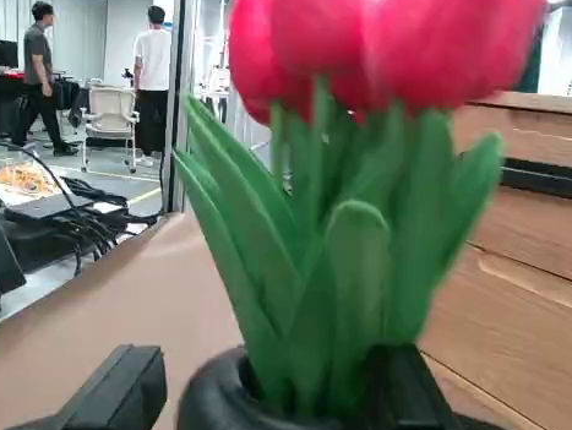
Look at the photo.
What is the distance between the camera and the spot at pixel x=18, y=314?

590 millimeters

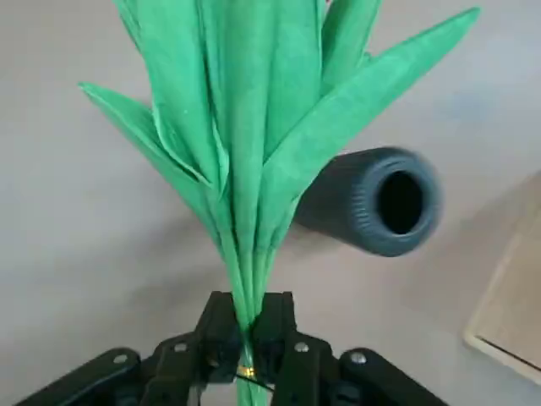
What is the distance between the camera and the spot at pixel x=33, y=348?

381 millimeters

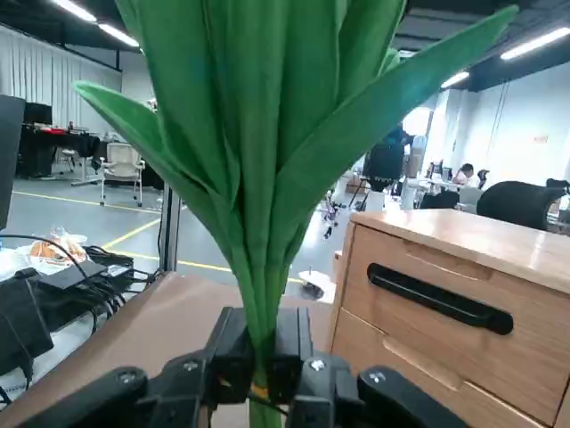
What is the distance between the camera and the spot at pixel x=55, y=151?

6162 millimeters

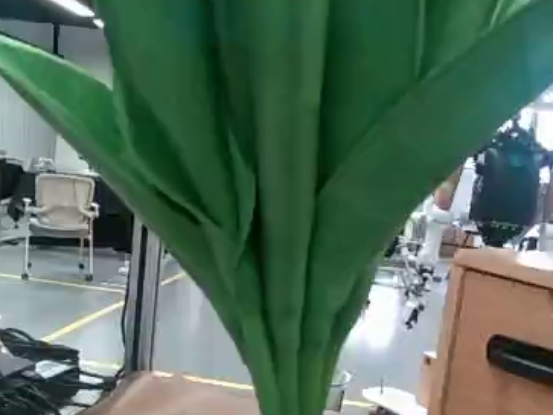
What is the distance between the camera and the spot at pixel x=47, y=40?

7012 millimeters

